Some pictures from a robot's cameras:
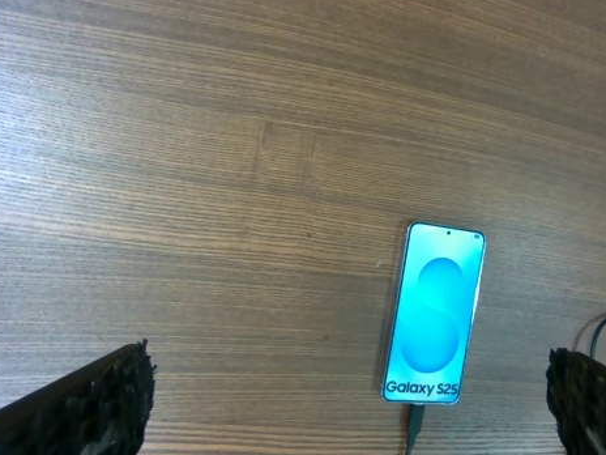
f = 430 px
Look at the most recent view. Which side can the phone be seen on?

Right.

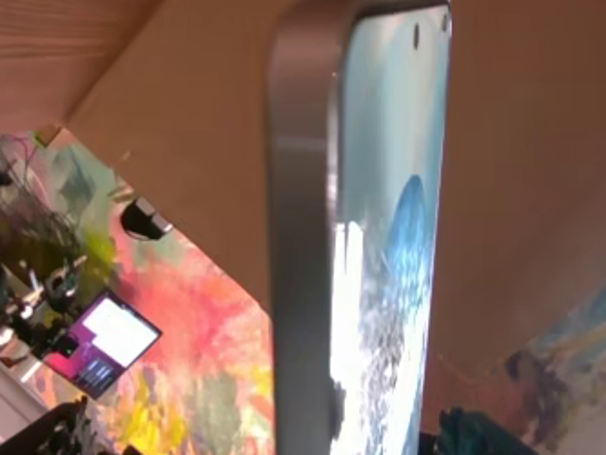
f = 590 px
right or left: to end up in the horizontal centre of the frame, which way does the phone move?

Right.

